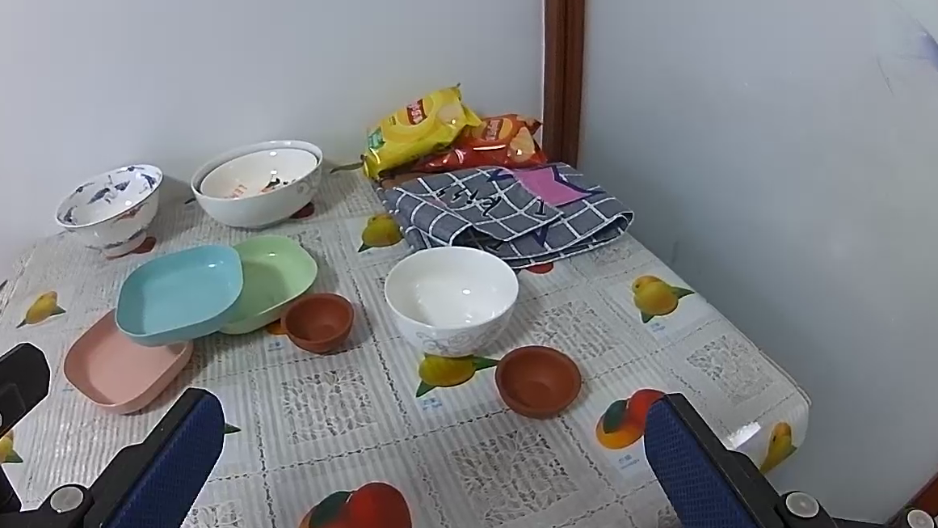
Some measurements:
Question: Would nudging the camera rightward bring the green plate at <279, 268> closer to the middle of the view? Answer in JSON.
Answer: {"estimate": "no"}

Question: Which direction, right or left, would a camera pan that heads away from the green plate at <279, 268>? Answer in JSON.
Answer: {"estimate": "right"}

